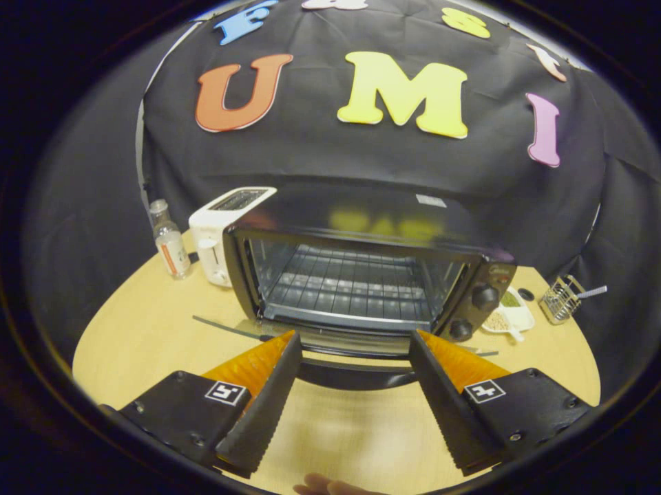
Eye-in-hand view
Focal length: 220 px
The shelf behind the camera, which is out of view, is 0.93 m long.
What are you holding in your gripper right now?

You aren't holding anything, as there is nothing between your open jaws.

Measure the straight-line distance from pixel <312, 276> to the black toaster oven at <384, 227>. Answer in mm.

approx. 185 millimetres

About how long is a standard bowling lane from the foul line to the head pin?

It is about 18.3 metres, or 60 feet, from the foul line to the head pin.

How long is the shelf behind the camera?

0.93 m

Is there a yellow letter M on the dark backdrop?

Yes, a yellow letter M is on the dark backdrop.

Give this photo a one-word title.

Oven

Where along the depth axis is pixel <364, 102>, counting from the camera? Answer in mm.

approx. 436 millimetres

